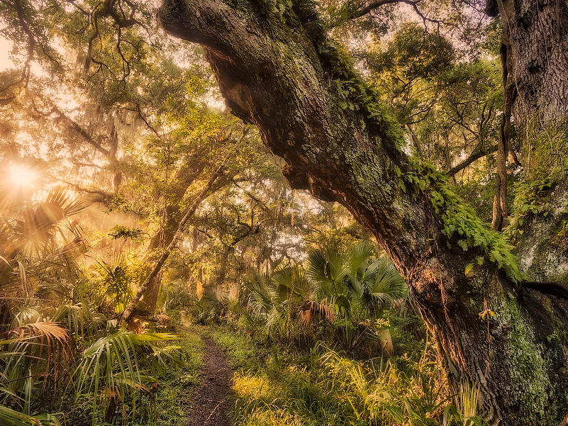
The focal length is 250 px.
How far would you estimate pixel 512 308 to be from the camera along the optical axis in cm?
233

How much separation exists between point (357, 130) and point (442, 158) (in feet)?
21.4

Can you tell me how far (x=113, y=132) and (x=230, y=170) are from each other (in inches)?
309

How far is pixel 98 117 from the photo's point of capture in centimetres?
933

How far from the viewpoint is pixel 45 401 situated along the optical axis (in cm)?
261

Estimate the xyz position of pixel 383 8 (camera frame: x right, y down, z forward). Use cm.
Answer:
(206, -427, 525)

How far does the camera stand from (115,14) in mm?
5283

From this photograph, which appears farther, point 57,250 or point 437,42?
point 437,42

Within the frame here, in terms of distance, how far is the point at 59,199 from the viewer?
9.83 feet

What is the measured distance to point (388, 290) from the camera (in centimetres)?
484

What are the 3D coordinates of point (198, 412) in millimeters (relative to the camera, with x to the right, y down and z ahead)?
(-1426, 3324, 4097)

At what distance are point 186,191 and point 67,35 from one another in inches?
204

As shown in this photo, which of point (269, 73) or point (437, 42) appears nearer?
point (269, 73)

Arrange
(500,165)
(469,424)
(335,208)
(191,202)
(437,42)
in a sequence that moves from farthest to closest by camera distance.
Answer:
1. (335,208)
2. (191,202)
3. (437,42)
4. (500,165)
5. (469,424)

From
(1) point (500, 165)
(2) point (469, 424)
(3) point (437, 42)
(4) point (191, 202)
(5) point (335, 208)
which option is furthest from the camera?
(5) point (335, 208)

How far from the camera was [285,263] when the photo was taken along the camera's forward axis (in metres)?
6.17

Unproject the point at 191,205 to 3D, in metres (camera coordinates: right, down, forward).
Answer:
(-2.45, -0.20, 6.46)

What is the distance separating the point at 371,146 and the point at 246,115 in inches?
56.1

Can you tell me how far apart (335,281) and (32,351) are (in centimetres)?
441

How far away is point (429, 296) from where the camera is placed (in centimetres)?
248

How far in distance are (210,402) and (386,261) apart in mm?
4330

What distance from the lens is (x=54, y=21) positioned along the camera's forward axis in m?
6.23

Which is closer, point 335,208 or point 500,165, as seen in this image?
point 500,165
